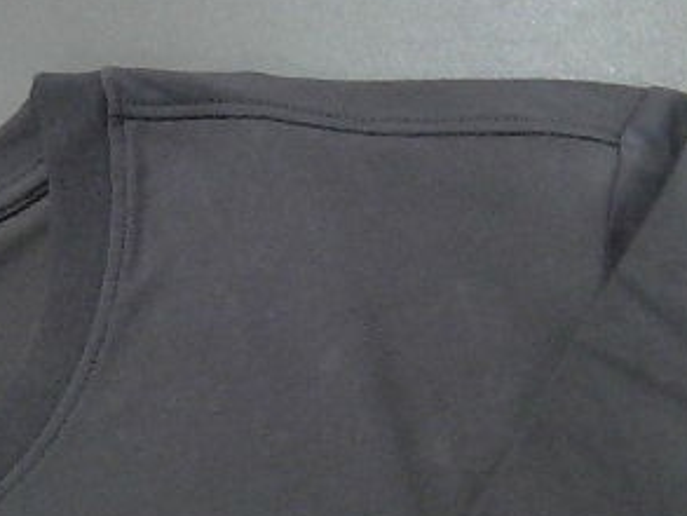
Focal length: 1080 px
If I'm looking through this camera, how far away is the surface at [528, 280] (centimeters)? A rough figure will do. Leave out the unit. 26
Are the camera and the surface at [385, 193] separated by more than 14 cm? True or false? True
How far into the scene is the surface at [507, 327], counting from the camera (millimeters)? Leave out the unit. 257
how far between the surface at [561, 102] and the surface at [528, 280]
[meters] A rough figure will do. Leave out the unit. 0.04
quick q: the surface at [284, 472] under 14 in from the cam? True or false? True
